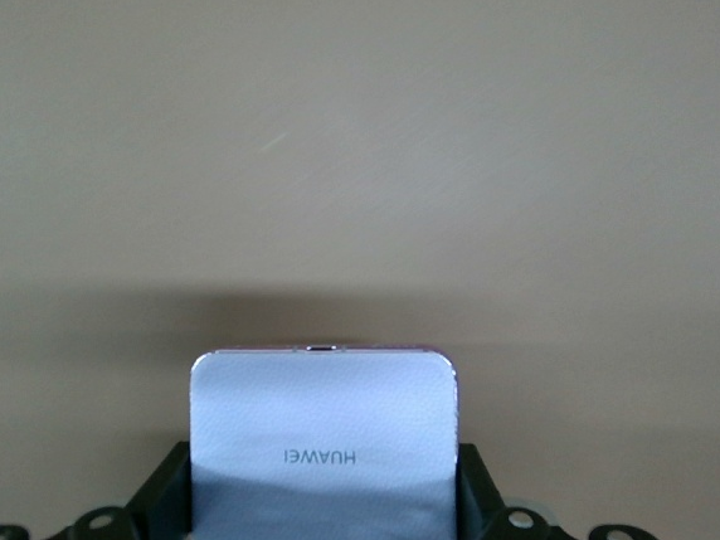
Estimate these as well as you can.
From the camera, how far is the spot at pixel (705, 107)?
0.204 metres

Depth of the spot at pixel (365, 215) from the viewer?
0.197 metres

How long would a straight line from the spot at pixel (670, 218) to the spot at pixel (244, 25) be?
0.192 metres

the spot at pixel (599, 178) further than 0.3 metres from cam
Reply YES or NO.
NO

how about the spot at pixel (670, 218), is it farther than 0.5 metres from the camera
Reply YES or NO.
NO

